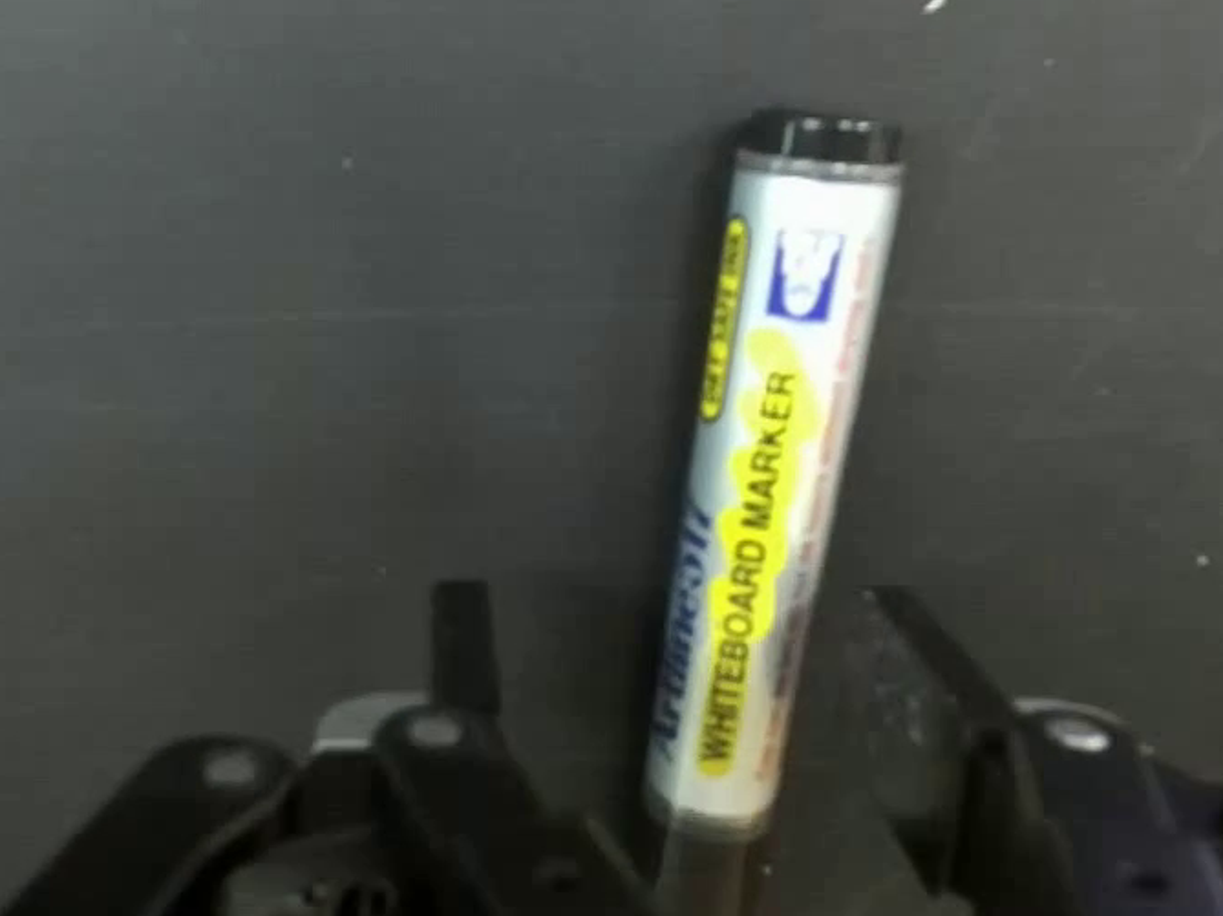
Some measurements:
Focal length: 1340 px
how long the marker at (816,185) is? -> 9.2 centimetres
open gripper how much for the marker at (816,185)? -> 1.8 centimetres
